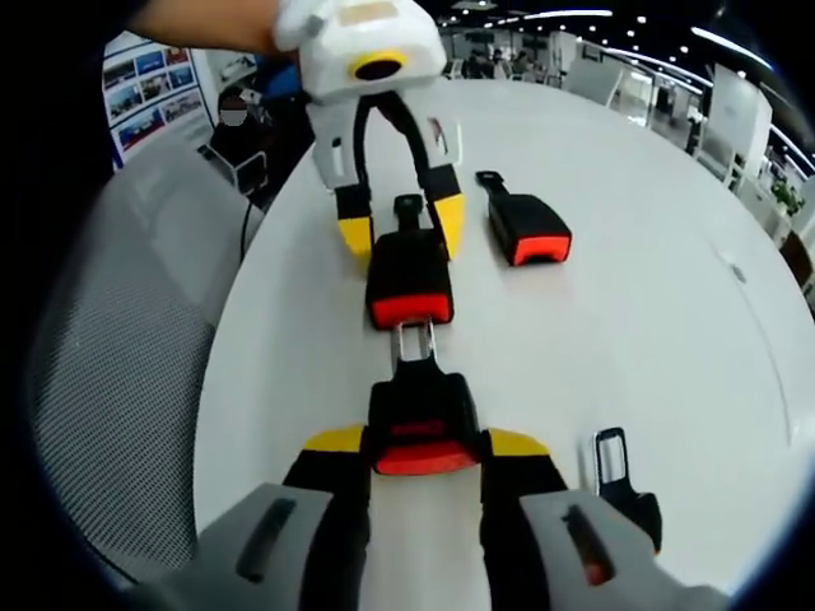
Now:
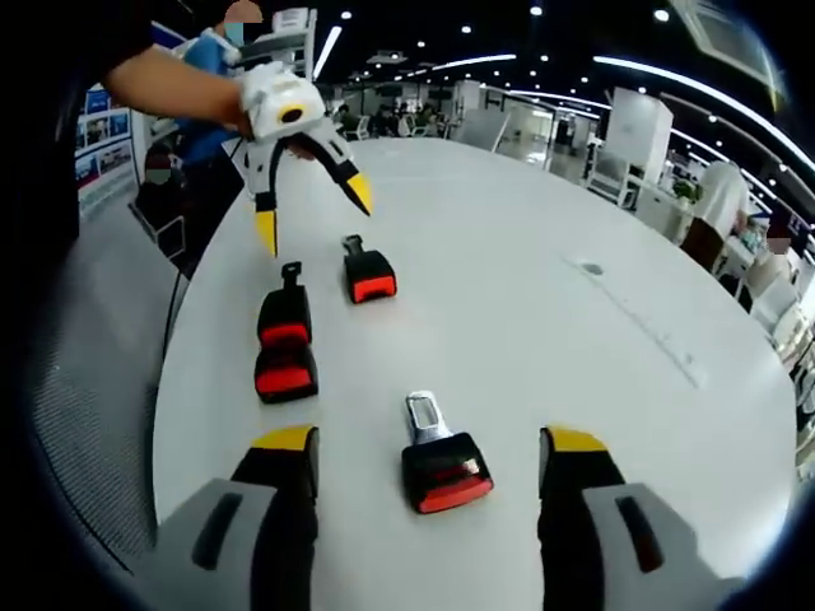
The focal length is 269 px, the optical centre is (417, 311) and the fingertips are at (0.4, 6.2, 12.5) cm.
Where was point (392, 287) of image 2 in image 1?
[564, 251]
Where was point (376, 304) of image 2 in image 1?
[538, 270]
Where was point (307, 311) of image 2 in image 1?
[447, 272]
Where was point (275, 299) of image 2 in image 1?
[394, 253]
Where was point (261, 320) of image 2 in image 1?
[373, 282]
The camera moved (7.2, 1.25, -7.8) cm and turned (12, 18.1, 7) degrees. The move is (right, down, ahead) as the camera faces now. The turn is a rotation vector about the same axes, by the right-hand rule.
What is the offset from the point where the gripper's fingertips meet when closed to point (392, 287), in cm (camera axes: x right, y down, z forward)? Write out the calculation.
Match in image 1: (564, 251)
Lens distortion: too large to triangulate
Estimated depth ≈ 28.8 cm
Right of the camera = (x - centre x) · depth / focal length = (392 - 417) · 28.8 / 269 = -2.7 cm
Down from the camera = (y - centre y) · depth / focal length = (287 - 311) · 28.8 / 269 = -2.6 cm
Offset = (right, down, depth) - fingertips = (-2.7, -2.6, 28.8) - (0.4, 6.2, 12.5) = (-3.1, -8.8, 16.3) cm
Between the fingers? no
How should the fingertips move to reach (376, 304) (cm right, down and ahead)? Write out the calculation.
Match in image 1: (538, 270)
Lens distortion: too large to triangulate
Estimated depth ≈ 28.4 cm
Right of the camera = (x - centre x) · depth / focal length = (376 - 417) · 28.4 / 269 = -4.3 cm
Down from the camera = (y - centre y) · depth / focal length = (304 - 311) · 28.4 / 269 = -0.7 cm
Offset = (right, down, depth) - fingertips = (-4.3, -0.7, 28.4) - (0.4, 6.2, 12.5) = (-4.7, -6.9, 15.9) cm
Between the fingers? no
